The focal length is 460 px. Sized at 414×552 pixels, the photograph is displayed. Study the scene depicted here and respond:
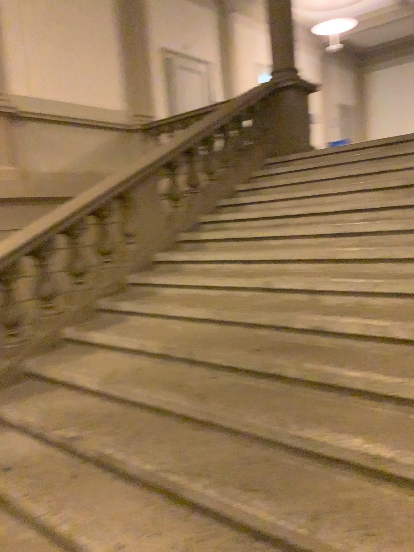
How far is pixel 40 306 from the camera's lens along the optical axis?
3484 mm

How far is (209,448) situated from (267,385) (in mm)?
424

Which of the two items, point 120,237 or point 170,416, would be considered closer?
point 170,416

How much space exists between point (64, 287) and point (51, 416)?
1295mm

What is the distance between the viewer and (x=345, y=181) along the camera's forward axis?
396 centimetres

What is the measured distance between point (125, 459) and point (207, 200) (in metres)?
3.15

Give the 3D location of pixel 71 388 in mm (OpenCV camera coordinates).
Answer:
(-814, 713, 2764)

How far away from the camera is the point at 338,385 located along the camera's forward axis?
209 cm

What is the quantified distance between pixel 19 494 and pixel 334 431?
1449 mm

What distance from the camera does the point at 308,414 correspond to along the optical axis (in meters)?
1.98

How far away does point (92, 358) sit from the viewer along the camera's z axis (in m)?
2.96

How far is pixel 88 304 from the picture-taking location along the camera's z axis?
364cm

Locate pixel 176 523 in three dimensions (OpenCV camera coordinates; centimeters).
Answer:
(-11, 99, 179)

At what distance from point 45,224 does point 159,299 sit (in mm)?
1011

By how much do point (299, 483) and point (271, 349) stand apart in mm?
822

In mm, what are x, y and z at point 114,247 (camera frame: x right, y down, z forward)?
(-797, -191, 3975)

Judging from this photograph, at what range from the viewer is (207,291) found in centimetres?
328

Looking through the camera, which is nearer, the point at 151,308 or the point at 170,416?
the point at 170,416

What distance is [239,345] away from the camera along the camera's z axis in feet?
8.54

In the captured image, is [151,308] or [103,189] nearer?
[151,308]

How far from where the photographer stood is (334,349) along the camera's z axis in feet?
7.56

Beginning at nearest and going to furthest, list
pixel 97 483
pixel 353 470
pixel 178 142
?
pixel 353 470
pixel 97 483
pixel 178 142

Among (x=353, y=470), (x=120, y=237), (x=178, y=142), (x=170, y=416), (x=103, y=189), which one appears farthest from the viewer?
(x=178, y=142)
